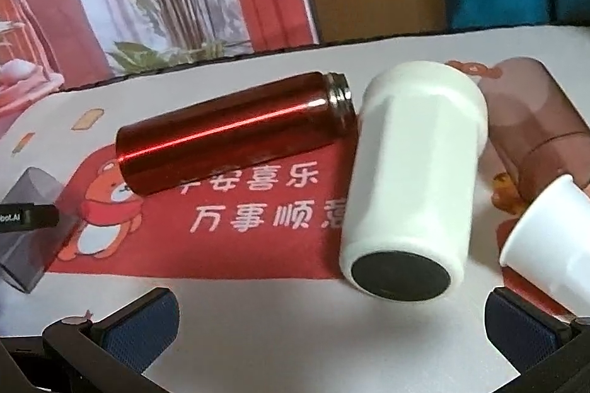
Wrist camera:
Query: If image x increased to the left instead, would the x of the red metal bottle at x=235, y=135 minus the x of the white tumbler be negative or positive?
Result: positive
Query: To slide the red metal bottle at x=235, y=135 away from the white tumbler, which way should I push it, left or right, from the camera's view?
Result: left
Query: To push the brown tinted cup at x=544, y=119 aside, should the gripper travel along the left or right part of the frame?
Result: right
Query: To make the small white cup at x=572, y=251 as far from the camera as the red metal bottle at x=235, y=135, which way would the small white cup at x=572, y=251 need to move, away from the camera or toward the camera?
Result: away from the camera
